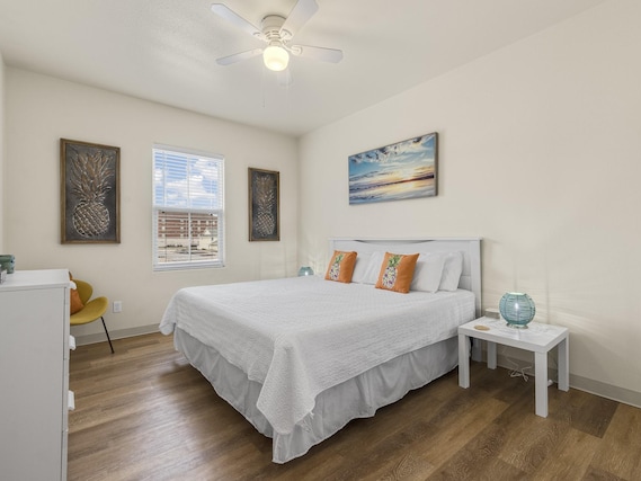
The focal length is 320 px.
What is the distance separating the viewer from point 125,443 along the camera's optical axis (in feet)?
5.84

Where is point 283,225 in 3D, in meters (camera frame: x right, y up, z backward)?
(-0.57, 0.23, -4.95)

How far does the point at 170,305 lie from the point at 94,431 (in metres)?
1.20

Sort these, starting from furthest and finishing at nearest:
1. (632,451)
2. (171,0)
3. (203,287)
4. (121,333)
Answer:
(121,333) > (203,287) > (171,0) > (632,451)

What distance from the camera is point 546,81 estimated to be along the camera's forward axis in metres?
2.49

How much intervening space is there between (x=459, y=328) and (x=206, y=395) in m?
1.93

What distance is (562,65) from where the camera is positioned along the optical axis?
2409mm

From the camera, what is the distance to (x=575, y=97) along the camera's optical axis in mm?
2358

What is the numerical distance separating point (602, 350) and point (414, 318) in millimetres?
1356

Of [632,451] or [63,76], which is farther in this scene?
[63,76]

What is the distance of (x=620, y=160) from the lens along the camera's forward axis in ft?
7.09

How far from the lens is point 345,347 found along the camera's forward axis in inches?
72.7

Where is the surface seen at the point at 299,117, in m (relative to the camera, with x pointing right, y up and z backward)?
(-0.28, 1.64, -4.28)

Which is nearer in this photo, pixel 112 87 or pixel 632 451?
pixel 632 451

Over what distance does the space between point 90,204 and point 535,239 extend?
4.24 m

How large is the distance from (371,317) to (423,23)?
2.19 metres

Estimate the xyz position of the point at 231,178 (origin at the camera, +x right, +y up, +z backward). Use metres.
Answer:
(-1.22, 0.85, -4.39)

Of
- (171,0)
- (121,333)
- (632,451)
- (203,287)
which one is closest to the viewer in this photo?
(632,451)

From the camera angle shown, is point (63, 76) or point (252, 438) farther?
point (63, 76)

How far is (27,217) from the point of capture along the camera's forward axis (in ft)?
10.2

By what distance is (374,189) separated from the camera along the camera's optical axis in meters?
3.83

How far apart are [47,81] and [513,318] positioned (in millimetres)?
4699

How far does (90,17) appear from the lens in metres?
2.33
